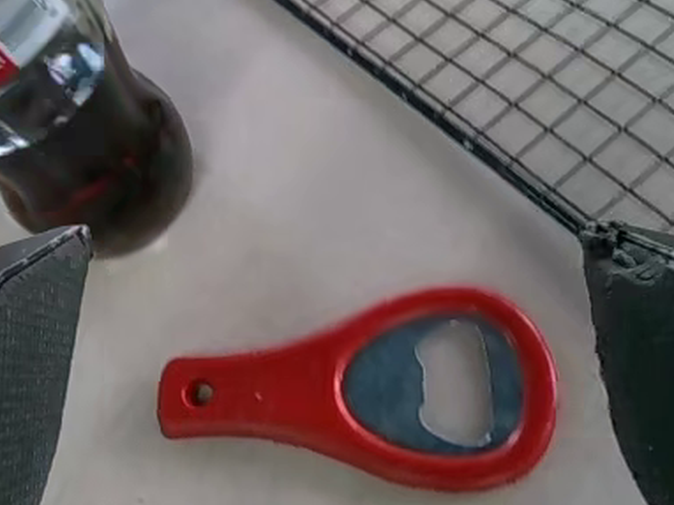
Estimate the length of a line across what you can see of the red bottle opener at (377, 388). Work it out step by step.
Physical size ≈ 9.1 cm
Edges: (159, 388), (556, 388)
Size in pixels = 556 - 159 = 397 px
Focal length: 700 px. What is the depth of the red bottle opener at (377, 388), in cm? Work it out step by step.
Distance from the camera = focal length · physical size / size in pixels = 700 · 9.1 / 397 = 16.0 cm
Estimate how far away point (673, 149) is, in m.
0.171
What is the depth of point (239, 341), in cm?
17.6
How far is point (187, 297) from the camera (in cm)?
18.9
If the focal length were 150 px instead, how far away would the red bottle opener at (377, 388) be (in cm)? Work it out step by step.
Distance from the camera = focal length · physical size / size in pixels = 150 · 9.1 / 397 = 3.4 cm
